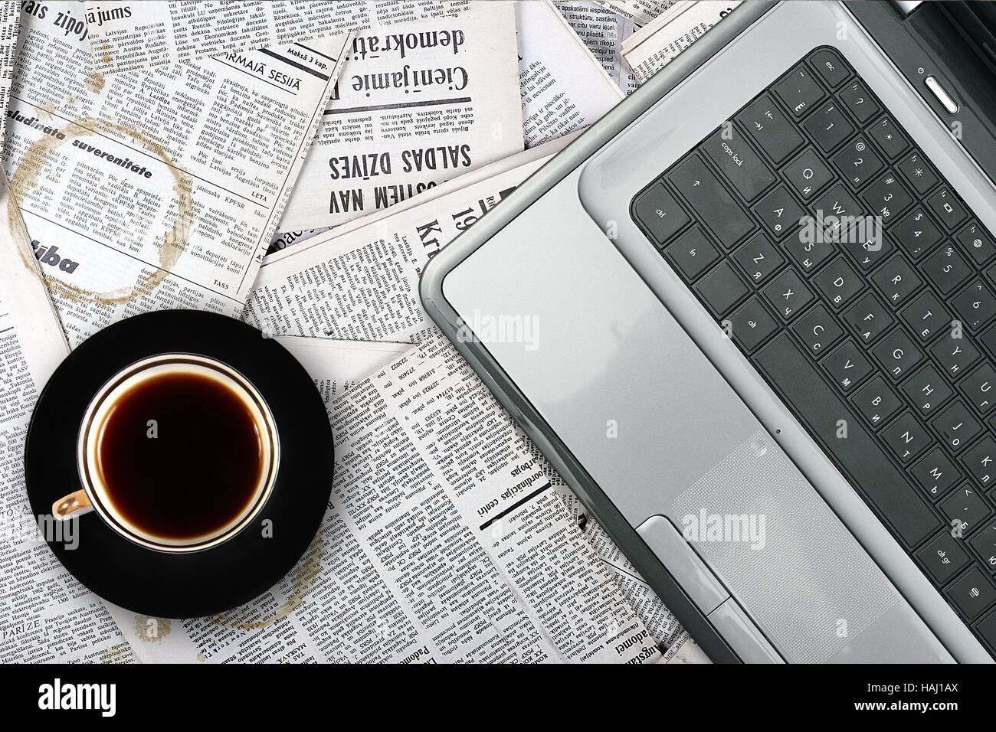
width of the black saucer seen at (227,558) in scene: 133 millimeters
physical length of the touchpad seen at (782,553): 92 millimeters
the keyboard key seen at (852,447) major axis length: 101 millimeters
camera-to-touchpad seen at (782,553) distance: 422 millimeters
